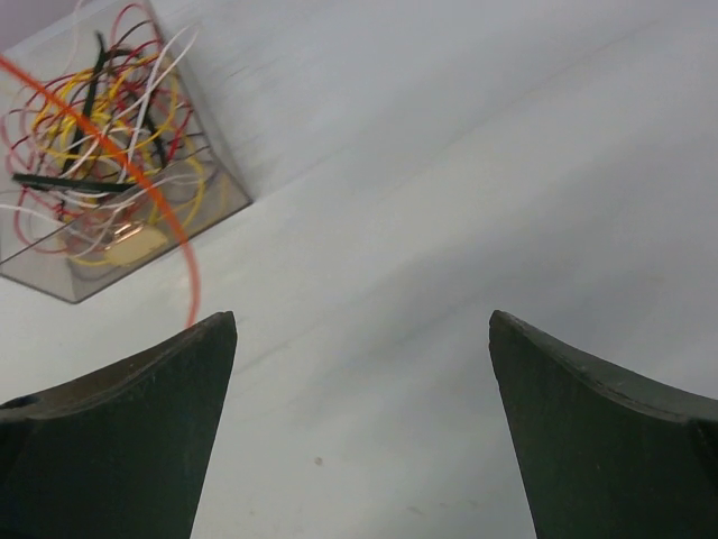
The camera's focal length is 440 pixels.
sensor-to-point at x=112, y=431 distance	7.8 cm.
the point at x=54, y=346 to the point at x=291, y=147 dist	23.1 cm.
Euclidean distance the point at x=112, y=431 to the point at x=21, y=312	34.4 cm.
camera range to the point at x=175, y=438	10.3 cm.
